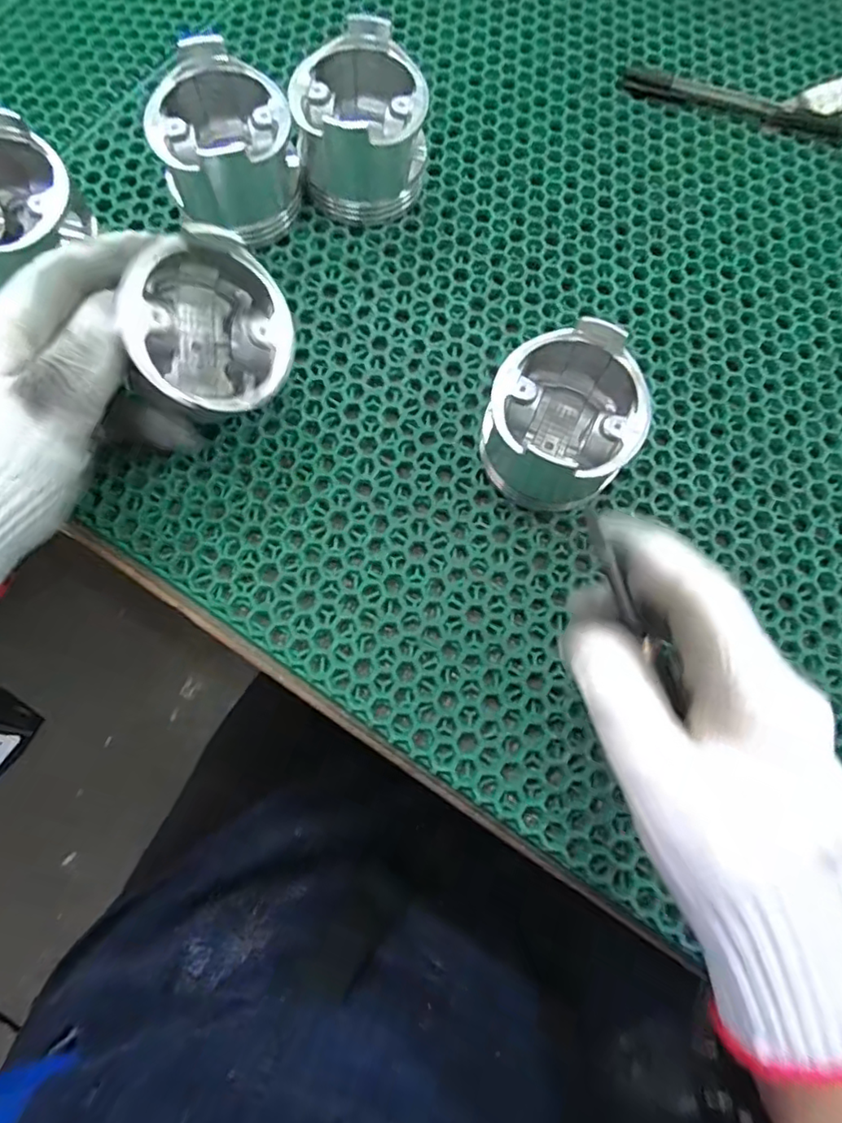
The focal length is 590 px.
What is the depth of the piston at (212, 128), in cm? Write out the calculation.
Endpoints: (181, 38), (275, 242)
Physical size ~ 11.6 cm
Size in the image = sqrt((275 - 181)**2 + (242 - 38)**2) = 225 px
Distance from the camera = focal length * physical size / size in the image = 590 * 11.6 / 225 = 30.4 cm
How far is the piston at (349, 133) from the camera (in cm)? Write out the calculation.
Endpoints: (348, 16), (391, 222)
Physical size ~ 11.3 cm
Size in the image = sqrt((391 - 348)**2 + (222 - 16)**2) = 210 px
Distance from the camera = focal length * physical size / size in the image = 590 * 11.3 / 210 = 31.7 cm
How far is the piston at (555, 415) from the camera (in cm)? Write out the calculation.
Endpoints: (580, 318), (580, 507)
Physical size ~ 8.9 cm
Size in the image = 507 - 318 = 189 px
Distance from the camera = focal length * physical size / size in the image = 590 * 8.9 / 189 = 27.8 cm
